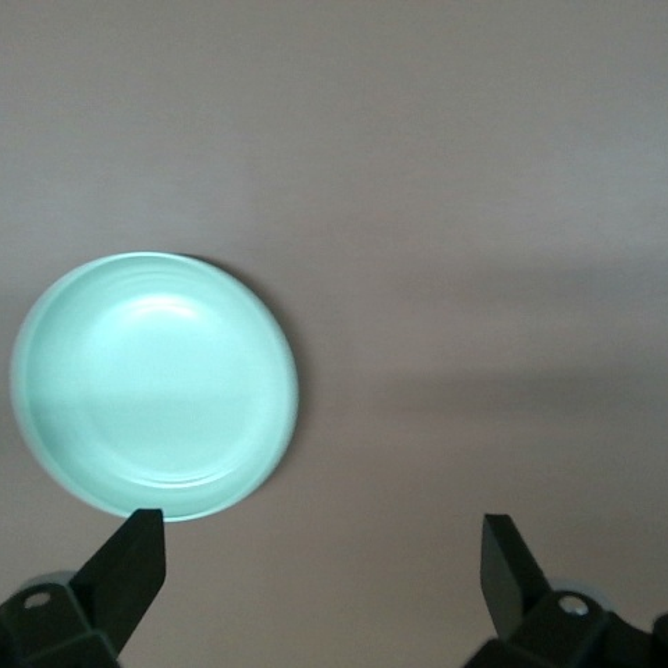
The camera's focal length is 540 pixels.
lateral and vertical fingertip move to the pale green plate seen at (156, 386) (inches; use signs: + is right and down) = (-5.6, -0.2)
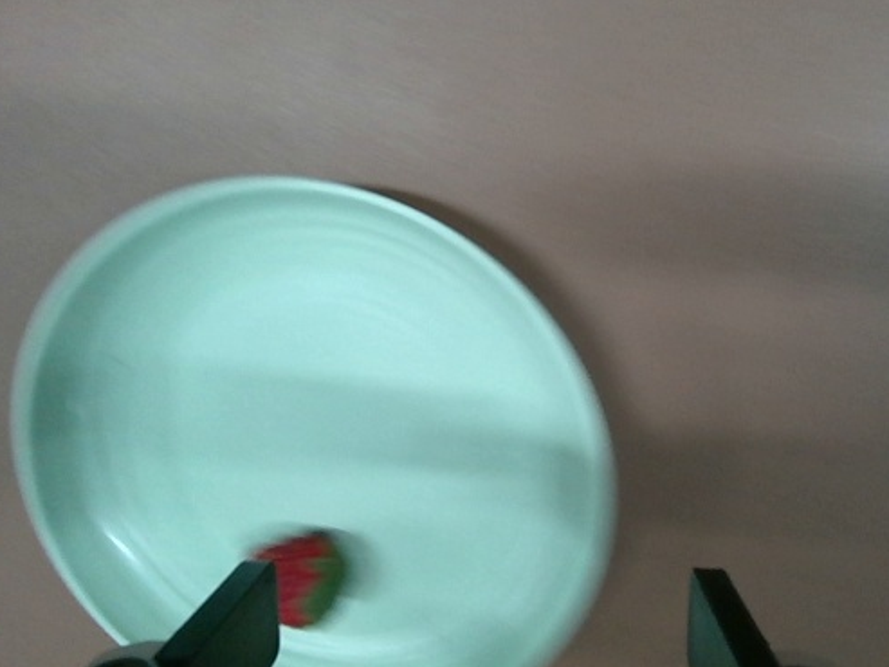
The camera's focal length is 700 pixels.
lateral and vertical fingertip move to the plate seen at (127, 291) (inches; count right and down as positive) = (-4.9, -2.9)
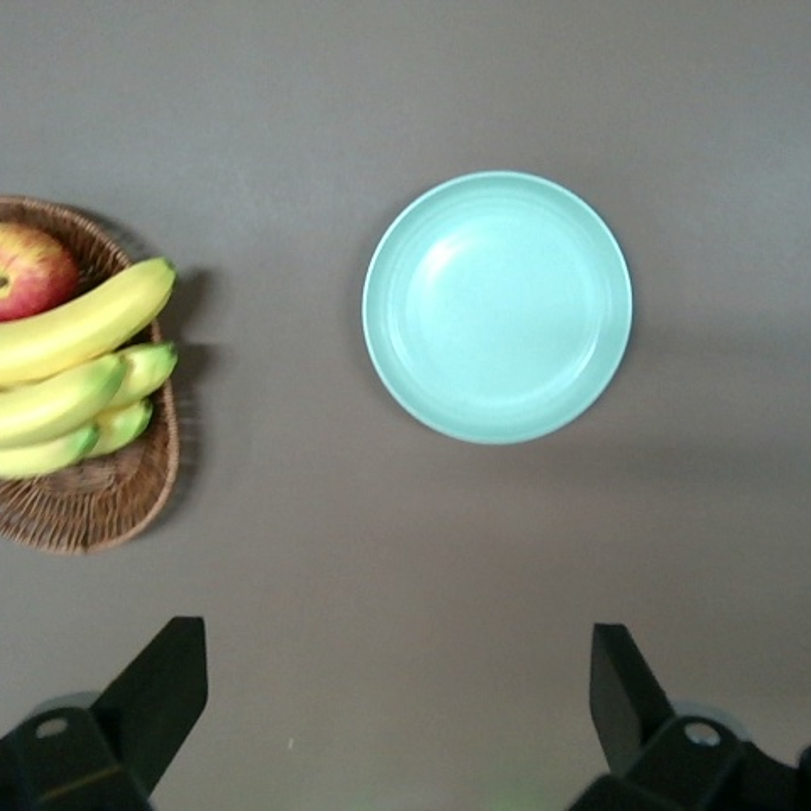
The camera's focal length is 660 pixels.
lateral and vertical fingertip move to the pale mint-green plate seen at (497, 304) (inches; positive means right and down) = (2.1, -4.5)
